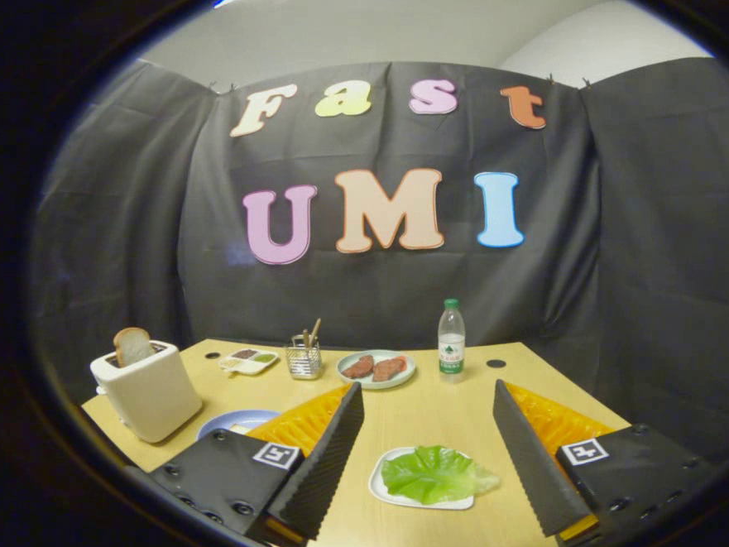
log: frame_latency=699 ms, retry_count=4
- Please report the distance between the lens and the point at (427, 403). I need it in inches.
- 20.4 inches.
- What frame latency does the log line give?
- 699 ms
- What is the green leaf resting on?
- A small white plate
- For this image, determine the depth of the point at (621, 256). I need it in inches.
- 26.2 inches.
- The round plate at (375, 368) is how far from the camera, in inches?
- 26.8 inches.
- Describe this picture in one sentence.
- A gripper with two jaws is held over a light wooden table set with food, a toaster and a bottle, in front of a black curtain with colourful letters on it.
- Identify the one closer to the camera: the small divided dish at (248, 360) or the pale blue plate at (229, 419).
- The pale blue plate.
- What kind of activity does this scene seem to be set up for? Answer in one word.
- Cooking
